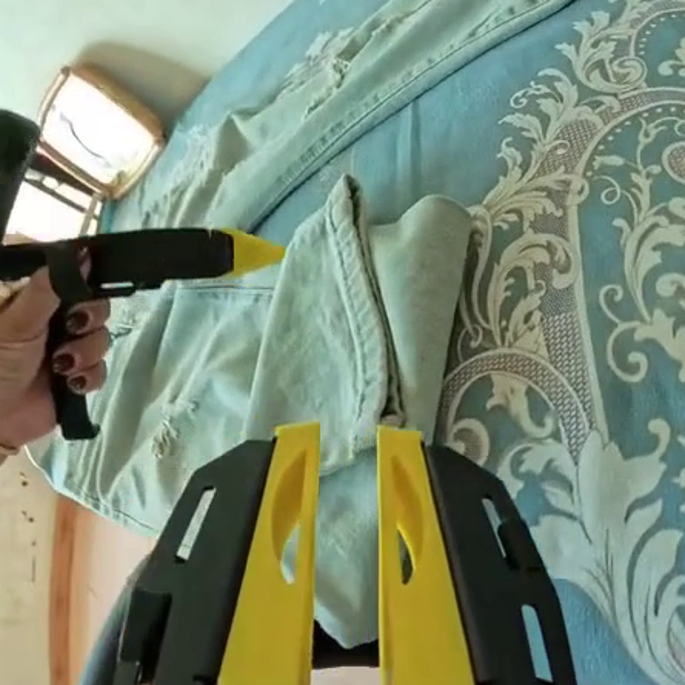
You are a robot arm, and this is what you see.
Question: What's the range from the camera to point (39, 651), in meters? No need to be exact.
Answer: 2.33 meters.

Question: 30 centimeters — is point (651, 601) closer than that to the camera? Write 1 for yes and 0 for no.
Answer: 1

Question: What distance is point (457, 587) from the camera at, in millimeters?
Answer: 67 millimeters.

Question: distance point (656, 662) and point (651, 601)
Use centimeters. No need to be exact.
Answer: 3 centimeters.

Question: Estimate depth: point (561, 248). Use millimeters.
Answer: 216 millimeters.

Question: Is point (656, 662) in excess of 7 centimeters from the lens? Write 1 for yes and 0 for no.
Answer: 1

